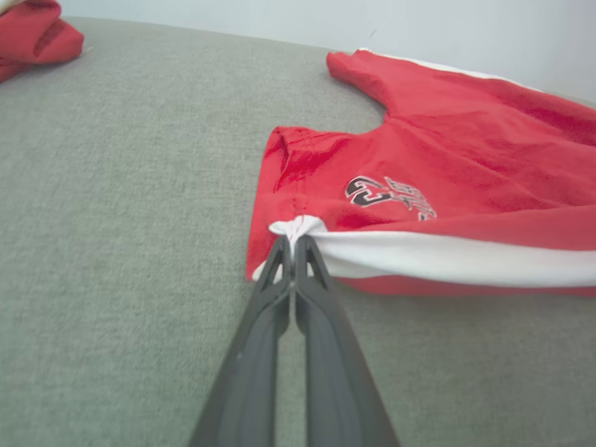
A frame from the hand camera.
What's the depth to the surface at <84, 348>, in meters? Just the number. 0.119
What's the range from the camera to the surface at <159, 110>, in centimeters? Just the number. 22.0
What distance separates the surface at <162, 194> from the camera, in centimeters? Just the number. 17.1
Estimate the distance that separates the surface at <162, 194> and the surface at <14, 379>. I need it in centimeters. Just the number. 10.6
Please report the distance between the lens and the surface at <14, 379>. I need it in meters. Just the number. 0.108
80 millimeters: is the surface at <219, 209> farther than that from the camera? yes
